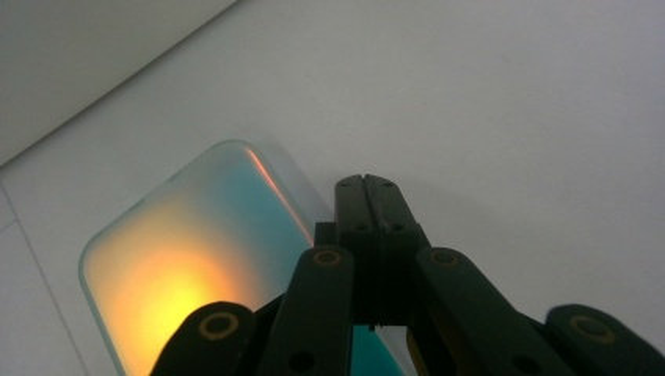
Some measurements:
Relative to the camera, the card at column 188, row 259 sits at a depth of 11.5 cm.
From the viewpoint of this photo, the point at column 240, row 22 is 13.1 cm away.
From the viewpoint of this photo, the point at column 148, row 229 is 11.9 cm away.
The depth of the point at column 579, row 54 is 11.2 cm.
